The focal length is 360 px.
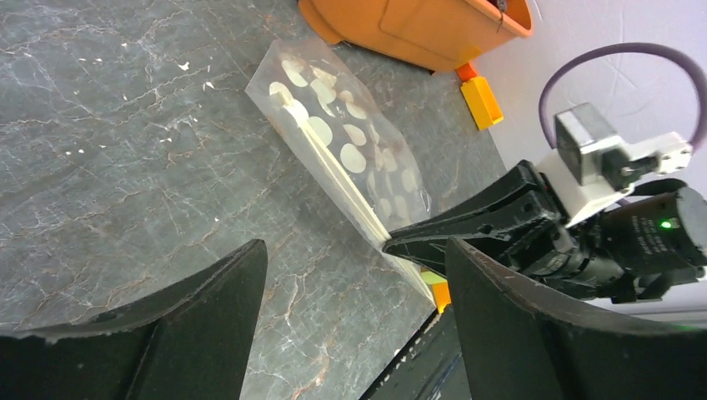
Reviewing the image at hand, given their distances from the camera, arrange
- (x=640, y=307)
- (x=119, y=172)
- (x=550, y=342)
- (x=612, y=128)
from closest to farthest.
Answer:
(x=550, y=342)
(x=612, y=128)
(x=119, y=172)
(x=640, y=307)

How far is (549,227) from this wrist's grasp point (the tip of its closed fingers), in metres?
0.17

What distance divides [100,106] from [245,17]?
7.48 inches

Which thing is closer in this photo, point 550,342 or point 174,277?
point 550,342

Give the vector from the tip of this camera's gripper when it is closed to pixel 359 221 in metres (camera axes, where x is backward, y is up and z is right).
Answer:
(-0.125, 0.003, 0.002)

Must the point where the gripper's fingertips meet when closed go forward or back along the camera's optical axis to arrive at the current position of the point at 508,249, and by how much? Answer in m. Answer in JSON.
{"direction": "forward", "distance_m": 0.118}

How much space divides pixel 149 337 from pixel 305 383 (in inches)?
11.06

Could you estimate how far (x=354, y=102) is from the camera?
1.473ft

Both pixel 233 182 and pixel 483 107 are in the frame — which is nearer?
pixel 233 182

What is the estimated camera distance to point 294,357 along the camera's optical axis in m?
0.31

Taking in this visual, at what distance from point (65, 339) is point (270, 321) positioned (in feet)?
0.90

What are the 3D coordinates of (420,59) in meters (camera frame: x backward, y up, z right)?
(-0.563, 0.222, 0.096)

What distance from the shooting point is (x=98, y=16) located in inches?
11.07

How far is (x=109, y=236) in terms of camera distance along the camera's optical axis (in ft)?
0.80

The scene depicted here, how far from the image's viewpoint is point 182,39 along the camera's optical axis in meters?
0.33

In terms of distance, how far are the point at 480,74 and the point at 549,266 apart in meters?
0.61

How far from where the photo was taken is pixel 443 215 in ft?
0.94

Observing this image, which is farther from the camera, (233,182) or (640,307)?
(640,307)

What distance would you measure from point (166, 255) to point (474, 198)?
238 millimetres

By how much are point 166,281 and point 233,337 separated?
0.18 meters

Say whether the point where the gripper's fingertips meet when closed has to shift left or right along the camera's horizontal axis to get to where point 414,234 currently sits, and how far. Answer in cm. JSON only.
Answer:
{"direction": "right", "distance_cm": 4.6}

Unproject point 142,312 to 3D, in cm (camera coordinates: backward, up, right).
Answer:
(-7.6, -2.4, -4.6)

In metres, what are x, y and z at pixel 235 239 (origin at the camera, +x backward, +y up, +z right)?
(-0.307, -0.033, -0.105)

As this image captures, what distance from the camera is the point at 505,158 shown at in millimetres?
794

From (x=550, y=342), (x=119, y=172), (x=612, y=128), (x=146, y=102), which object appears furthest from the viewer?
(x=146, y=102)

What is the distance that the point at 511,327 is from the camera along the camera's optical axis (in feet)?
0.28

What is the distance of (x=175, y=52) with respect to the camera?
0.32 metres
